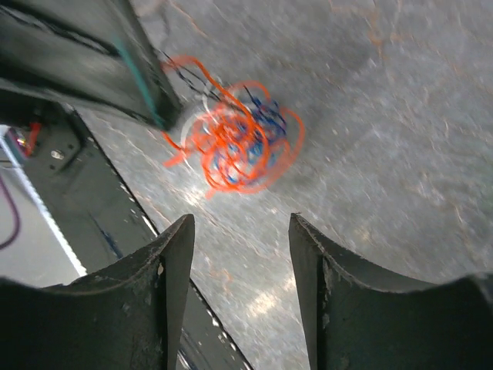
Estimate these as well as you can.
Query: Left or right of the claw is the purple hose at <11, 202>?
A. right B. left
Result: B
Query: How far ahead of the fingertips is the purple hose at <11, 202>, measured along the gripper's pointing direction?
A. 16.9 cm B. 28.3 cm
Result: A
